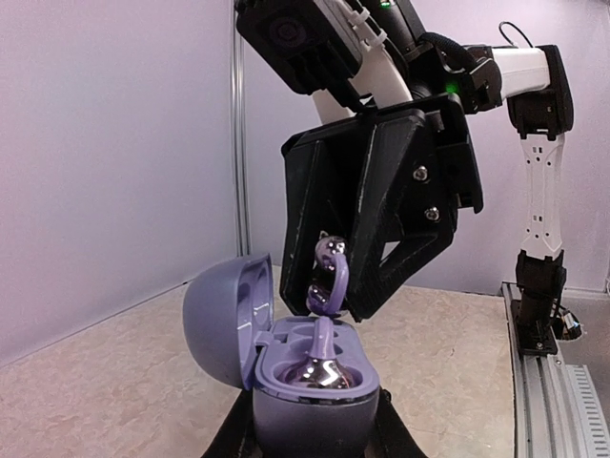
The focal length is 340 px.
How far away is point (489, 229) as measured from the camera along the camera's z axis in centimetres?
70.9

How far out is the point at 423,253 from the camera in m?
0.14

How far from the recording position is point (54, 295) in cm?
50.6

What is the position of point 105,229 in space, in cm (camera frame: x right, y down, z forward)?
(-41.0, 0.0, 60.6)

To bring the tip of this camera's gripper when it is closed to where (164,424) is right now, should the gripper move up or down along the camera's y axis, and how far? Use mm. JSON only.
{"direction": "down", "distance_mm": 181}

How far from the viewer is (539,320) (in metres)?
0.46

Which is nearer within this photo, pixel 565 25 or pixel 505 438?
pixel 505 438

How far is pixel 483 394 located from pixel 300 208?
39.4 cm

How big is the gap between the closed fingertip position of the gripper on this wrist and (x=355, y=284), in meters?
0.04

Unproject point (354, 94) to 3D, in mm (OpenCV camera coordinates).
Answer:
(23, -63, 149)

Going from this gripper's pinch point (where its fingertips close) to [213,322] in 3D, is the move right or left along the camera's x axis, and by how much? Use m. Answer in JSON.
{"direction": "left", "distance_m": 0.019}

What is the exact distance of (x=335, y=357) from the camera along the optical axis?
6.8cm

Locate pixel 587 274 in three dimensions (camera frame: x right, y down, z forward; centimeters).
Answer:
(67.1, 10.6, 60.0)

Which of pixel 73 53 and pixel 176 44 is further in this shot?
pixel 176 44

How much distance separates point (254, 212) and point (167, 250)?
309 mm

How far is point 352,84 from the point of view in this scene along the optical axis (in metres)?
0.15

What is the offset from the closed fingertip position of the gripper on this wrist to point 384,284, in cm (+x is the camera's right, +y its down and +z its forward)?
(2.7, -3.1, 2.3)

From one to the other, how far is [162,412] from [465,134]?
1.397 feet

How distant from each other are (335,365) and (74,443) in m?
0.41

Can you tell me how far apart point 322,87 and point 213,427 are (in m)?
0.37

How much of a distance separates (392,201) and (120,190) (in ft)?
2.20

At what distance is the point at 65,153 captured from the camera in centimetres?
50.6

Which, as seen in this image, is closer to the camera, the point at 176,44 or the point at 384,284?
the point at 384,284

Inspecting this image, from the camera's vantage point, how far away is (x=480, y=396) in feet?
1.18

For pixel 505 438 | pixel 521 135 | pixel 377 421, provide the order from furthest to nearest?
1. pixel 521 135
2. pixel 505 438
3. pixel 377 421

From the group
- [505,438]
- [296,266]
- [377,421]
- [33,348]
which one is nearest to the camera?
[377,421]

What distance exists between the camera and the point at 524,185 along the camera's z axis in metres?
0.65
